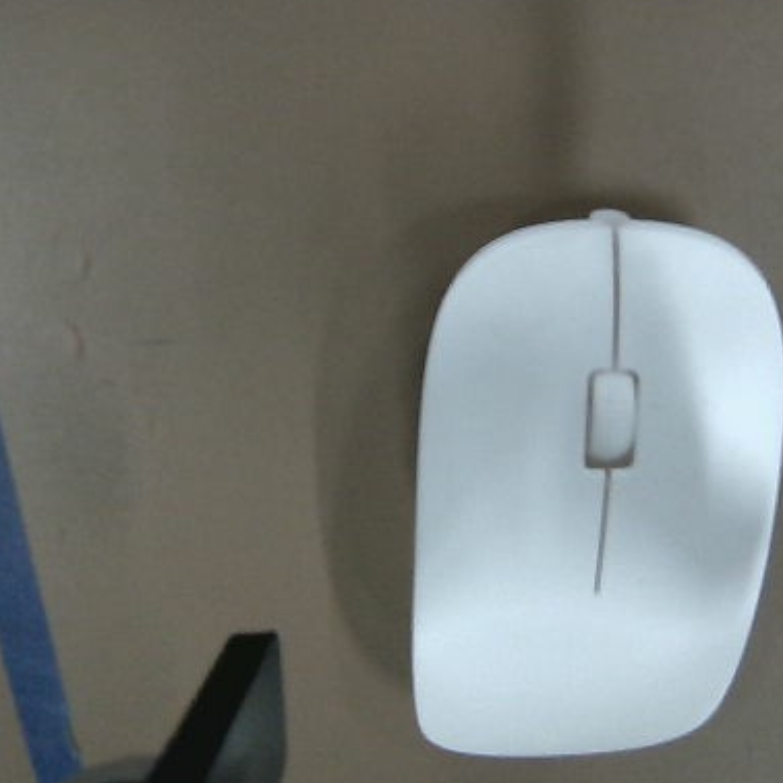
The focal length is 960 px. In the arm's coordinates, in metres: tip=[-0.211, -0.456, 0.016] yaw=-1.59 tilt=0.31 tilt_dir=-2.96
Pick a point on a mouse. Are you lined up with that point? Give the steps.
Mouse: pixel (605, 388)
Going straight down, the gripper lands at: (568, 642)
Error right in the picture ≈ 0.004 m
Error up in the picture ≈ 0.049 m
Picture right, in the arm's axes = (cos(yaw), sin(yaw)) = (cos(-1.59), sin(-1.59)) = (-0.019, -1.000)
Picture up, in the arm's axes = (-sin(yaw), cos(yaw)) = (1.000, -0.019)
Move = error right × picture right + error up × picture up = 0.004 × (-0.019, -1.000) + 0.049 × (1.000, -0.019) = (0.049, -0.005) m
Goal = tip + move = (-0.211, -0.456) + (0.049, -0.005) = (-0.162, -0.461) m
Distance to move = √(0.049² + (-0.005)²) = 0.049 m
Lined up (within 0.02 m)? 0.049 ≥ 0.02, so no
